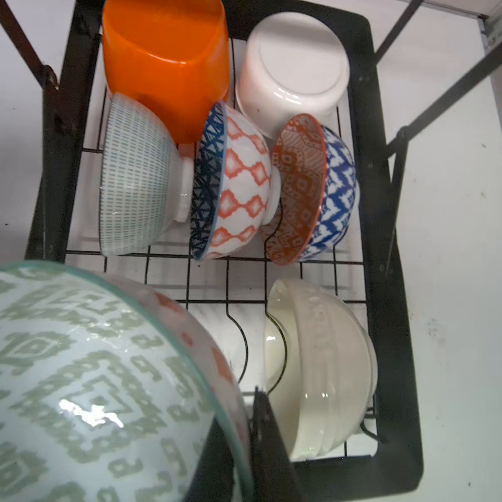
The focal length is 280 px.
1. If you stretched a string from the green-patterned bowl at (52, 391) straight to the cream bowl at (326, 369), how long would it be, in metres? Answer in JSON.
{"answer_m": 0.134}
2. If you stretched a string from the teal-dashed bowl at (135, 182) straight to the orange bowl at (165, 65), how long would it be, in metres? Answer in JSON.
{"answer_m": 0.092}
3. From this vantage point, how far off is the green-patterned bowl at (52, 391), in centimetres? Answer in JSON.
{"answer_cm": 11.7}
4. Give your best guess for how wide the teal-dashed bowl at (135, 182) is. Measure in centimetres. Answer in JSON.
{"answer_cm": 5.8}
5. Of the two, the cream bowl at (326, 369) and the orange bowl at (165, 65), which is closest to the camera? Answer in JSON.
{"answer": "cream bowl"}
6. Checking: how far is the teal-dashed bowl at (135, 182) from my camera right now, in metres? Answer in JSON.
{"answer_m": 0.170}
